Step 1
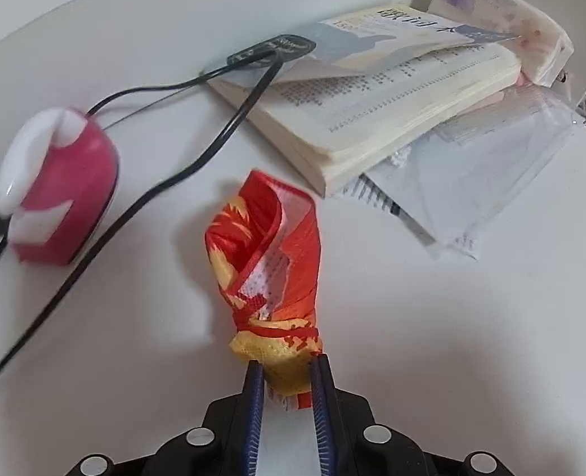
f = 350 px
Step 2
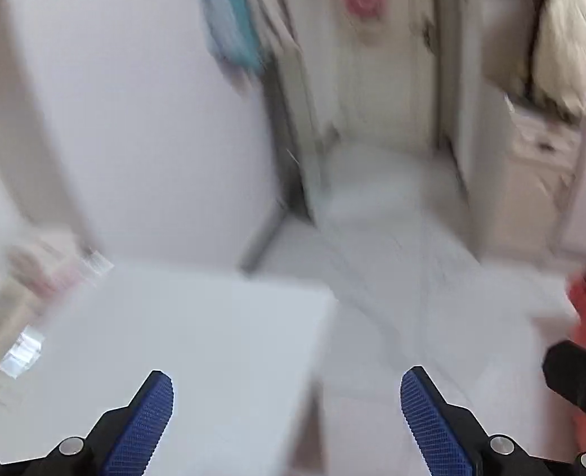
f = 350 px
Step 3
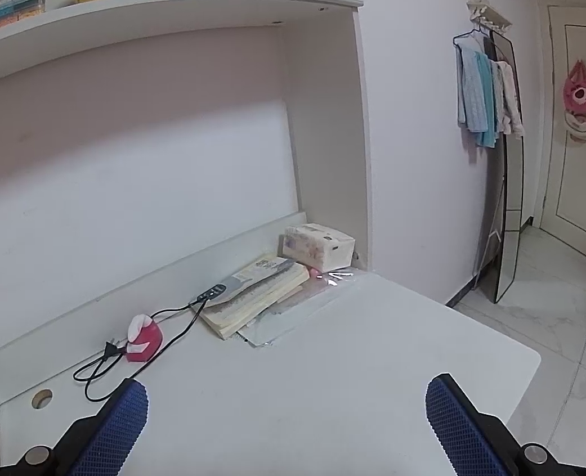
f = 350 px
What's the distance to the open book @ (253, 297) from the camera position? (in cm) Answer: 60.9 centimetres, roughly.
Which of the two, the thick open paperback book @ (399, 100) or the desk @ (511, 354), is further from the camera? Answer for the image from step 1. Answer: Probably the thick open paperback book.
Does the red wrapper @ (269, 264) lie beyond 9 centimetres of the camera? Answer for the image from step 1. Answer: yes
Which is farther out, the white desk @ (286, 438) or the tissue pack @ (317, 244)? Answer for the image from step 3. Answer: The tissue pack is further away.
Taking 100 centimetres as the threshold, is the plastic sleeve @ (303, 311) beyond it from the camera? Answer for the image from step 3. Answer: no
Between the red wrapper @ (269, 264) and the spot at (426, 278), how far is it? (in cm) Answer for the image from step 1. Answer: Around 8.6 centimetres, point to point.
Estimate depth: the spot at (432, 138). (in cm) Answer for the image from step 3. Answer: I'd say 114.2 centimetres.
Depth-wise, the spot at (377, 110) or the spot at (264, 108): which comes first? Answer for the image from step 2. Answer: I'd say the spot at (264, 108).
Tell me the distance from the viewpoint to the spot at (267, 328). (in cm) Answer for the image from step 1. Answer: About 11.8 centimetres from the camera.
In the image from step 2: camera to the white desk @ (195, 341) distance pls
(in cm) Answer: 37.5 centimetres or so.
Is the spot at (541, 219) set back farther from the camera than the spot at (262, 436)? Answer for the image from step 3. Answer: yes
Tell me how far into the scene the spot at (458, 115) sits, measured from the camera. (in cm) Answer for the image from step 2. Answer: Roughly 222.5 centimetres.
